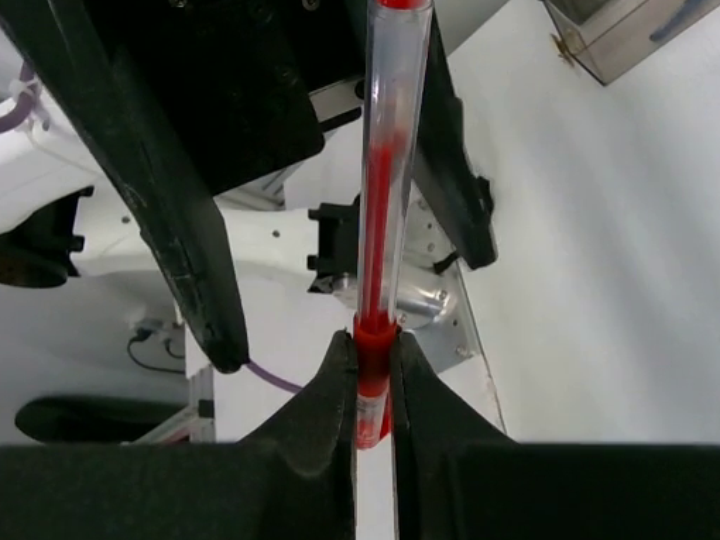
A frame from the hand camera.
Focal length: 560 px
(1) how much further is pixel (x=122, y=216) than the pen located at (x=391, y=129) from the cam
Solution: Looks like 0.348 meters.
(2) Find the depth of pixel (x=14, y=401).
Solution: The camera is 1.670 meters from pixel (x=14, y=401).
(3) Along the viewing direction, how far away is pixel (x=3, y=229)?
Solution: 0.380 meters.
(4) Under 0.07 meters from the camera, pixel (x=150, y=123)?
Solution: No
(5) I want to know how far pixel (x=387, y=81) is from the camera.
Solution: Roughly 0.083 meters from the viewpoint.
